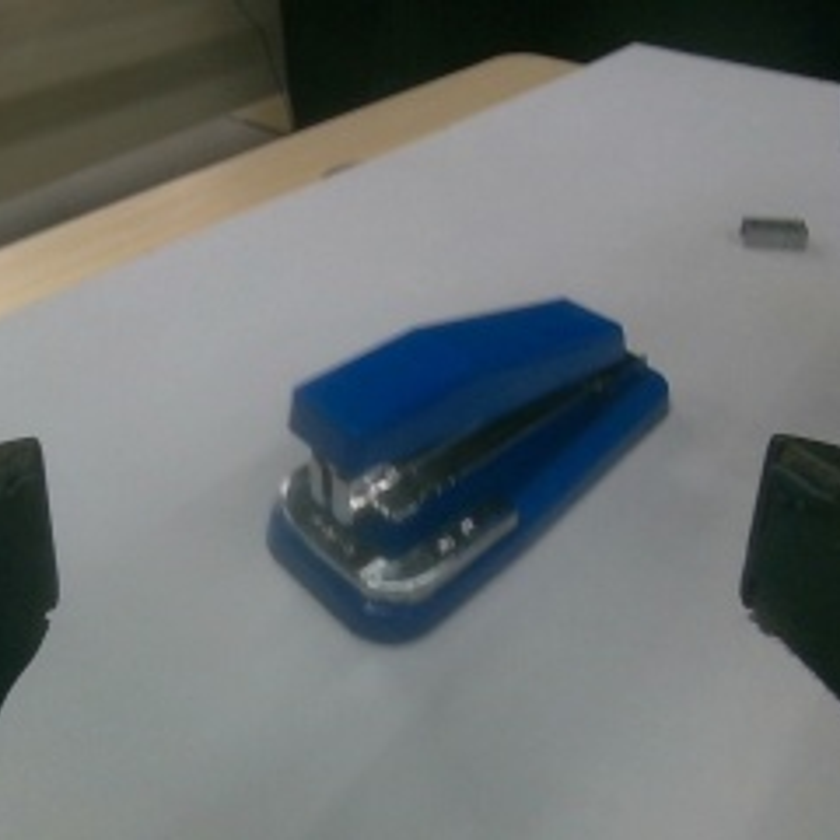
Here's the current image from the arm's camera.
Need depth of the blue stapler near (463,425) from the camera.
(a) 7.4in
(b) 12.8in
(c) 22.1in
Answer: a
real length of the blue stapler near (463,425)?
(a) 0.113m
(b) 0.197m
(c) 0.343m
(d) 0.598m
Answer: a
